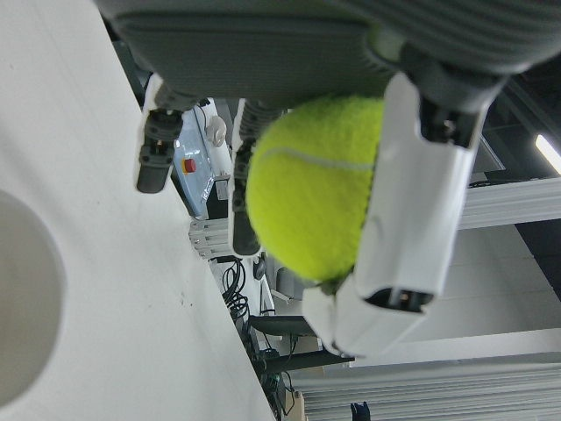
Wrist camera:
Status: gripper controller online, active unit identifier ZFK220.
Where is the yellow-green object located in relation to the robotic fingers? Between the robotic fingers
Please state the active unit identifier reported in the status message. The active unit identifier is ZFK220.
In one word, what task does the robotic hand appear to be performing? Grasping
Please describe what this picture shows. A robotic hand with white and dark grey fingers holds a fuzzy yellow-green ball above a white surface, with cables and equipment in the background.
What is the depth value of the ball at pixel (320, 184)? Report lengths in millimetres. 104 millimeters
